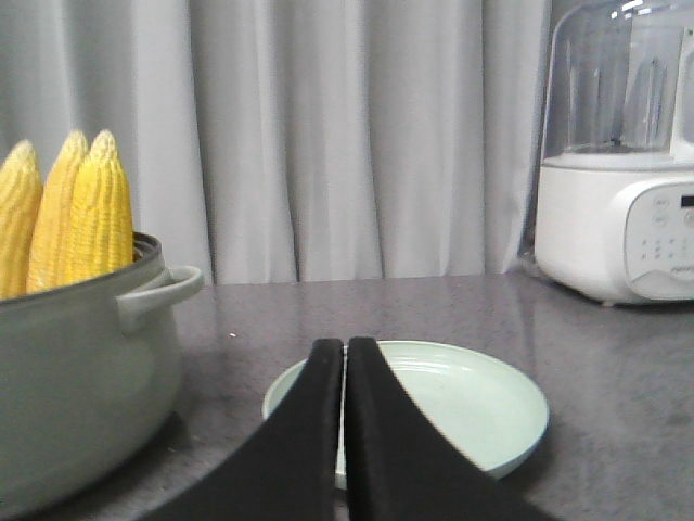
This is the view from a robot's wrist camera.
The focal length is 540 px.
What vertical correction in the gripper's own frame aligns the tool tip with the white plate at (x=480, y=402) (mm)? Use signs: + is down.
189

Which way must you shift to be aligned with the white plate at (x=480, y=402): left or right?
right

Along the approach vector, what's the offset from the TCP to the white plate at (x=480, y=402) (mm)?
237

